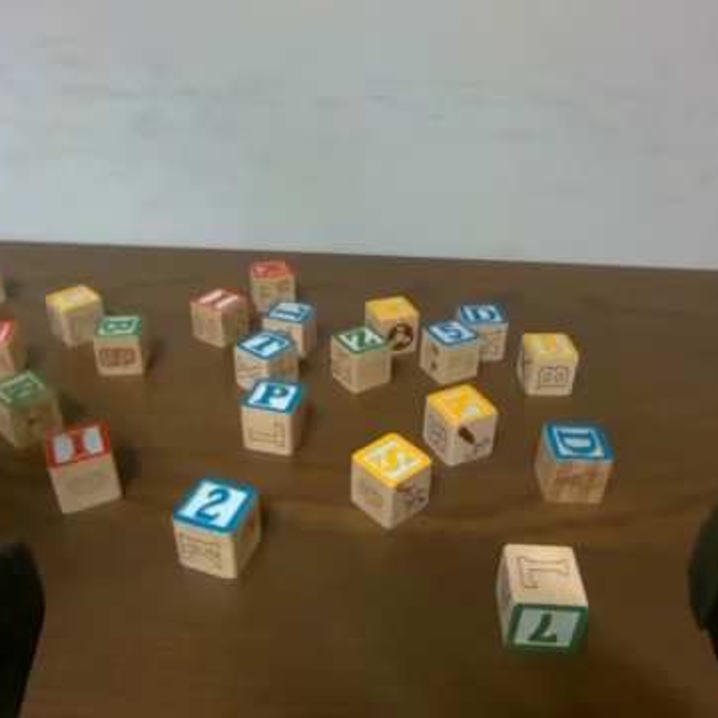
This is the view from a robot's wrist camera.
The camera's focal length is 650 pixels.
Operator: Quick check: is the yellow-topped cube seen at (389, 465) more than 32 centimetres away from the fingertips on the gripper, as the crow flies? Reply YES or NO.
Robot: NO
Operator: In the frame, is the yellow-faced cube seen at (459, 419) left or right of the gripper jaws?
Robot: right
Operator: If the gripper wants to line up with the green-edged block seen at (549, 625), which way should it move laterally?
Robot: right
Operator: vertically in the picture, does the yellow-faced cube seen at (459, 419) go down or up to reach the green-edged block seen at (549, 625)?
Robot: down
